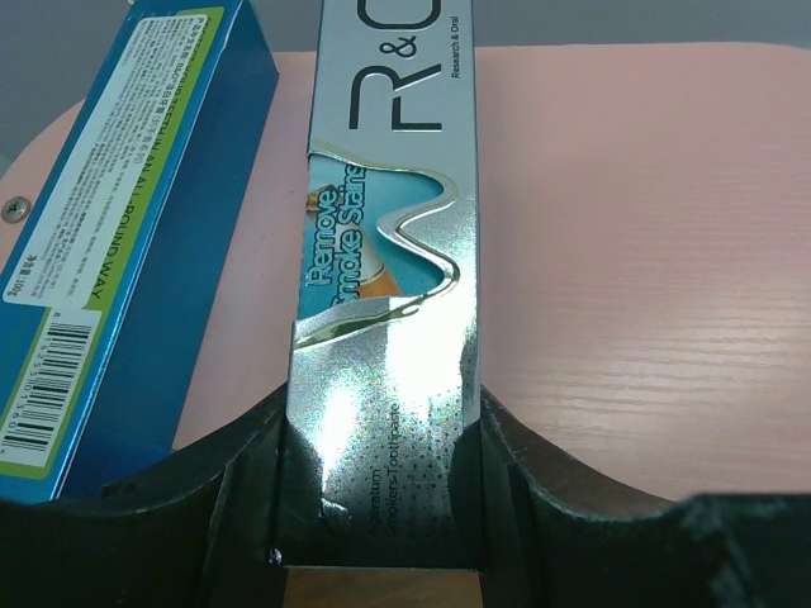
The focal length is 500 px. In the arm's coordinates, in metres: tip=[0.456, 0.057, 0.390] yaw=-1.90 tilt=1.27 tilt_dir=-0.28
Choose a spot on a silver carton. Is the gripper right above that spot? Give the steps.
Silver carton: at (387, 318)
Spot straight below the gripper: (386, 389)
Offset right in the image ≈ 0.007 m
Offset up in the image ≈ 0.007 m
Image right, in the arm's axes = (cos(yaw), sin(yaw)) = (cos(-1.90), sin(-1.90)) = (-0.323, -0.946)
Image up, in the arm's axes = (-sin(yaw), cos(yaw)) = (0.946, -0.323)
Move = offset right × image right + offset up × image up = 0.007 × (-0.323, -0.946) + 0.007 × (0.946, -0.323) = (0.004, -0.009) m
New position = tip + move = (0.456, 0.057) + (0.004, -0.009) = (0.460, 0.048) m
Distance to move = √(0.004² + (-0.009)²) = 0.010 m
Lined up (within 0.02 m)? 0.010 < 0.02, so yes
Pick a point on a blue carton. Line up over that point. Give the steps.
Blue carton: at (121, 228)
Spot straight below the gripper: (386, 389)
Offset right in the image ≈ -0.077 m
Offset up in the image ≈ 0.044 m
Image right, in the arm's axes = (cos(yaw), sin(yaw)) = (cos(-1.90), sin(-1.90)) = (-0.323, -0.946)
Image up, in the arm's axes = (-sin(yaw), cos(yaw)) = (0.946, -0.323)
Move = offset right × image right + offset up × image up = -0.077 × (-0.323, -0.946) + 0.044 × (0.946, -0.323) = (0.066, 0.059) m
New position = tip + move = (0.456, 0.057) + (0.066, 0.059) = (0.522, 0.116) m
Distance to move = √(0.066² + 0.059²) = 0.089 m
Lined up before moving (within 0.02 m)? 0.089 ≥ 0.02, so no
